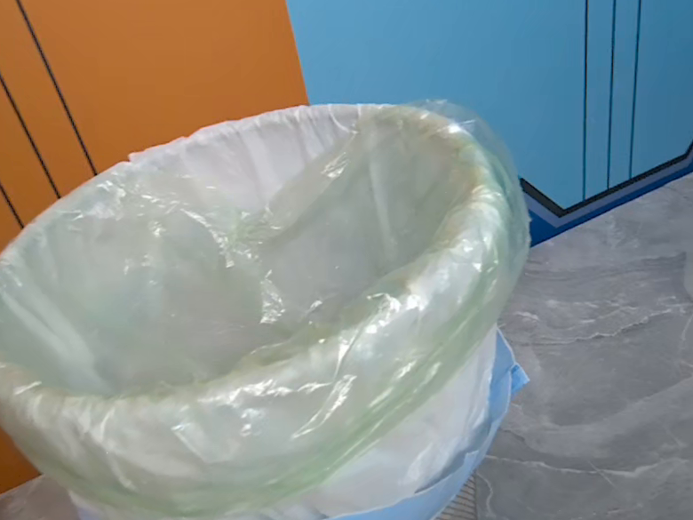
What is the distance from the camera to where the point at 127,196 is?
382mm

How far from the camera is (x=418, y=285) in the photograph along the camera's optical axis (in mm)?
213

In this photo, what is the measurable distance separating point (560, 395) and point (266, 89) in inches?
14.67

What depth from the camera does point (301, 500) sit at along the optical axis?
219 mm

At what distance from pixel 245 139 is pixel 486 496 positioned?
0.315 m

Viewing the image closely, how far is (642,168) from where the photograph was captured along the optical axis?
78.6 cm

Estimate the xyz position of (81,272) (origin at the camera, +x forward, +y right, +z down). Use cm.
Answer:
(36.4, -16.3, 0.8)

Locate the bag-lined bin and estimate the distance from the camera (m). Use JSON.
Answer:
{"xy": [242, 420], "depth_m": 0.186}

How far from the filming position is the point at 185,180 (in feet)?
1.319

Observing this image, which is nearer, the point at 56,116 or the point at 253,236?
the point at 253,236

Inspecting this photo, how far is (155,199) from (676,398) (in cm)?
44.6

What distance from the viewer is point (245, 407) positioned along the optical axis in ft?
0.609

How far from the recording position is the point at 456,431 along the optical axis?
10.73 inches

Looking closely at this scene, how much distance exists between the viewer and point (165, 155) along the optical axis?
1.304ft

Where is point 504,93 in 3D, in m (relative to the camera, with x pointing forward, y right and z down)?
(0.658, 0.168, -0.165)

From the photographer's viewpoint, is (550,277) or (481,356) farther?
(550,277)

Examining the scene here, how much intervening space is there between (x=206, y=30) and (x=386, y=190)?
0.769ft

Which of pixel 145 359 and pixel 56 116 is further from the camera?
pixel 56 116
